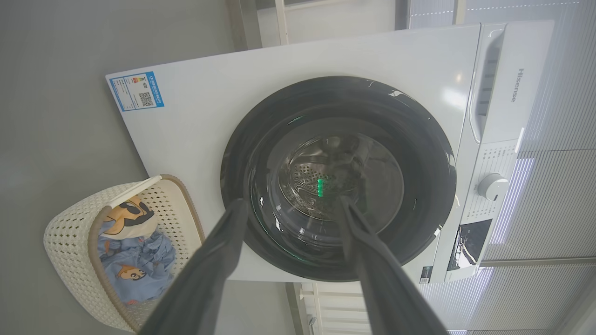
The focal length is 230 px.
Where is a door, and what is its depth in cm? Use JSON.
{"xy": [419, 139], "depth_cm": 41.7}
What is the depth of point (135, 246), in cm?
46.5
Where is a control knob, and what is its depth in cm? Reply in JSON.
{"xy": [493, 185], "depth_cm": 45.6}
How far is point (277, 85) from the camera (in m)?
0.421
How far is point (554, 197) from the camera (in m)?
1.559
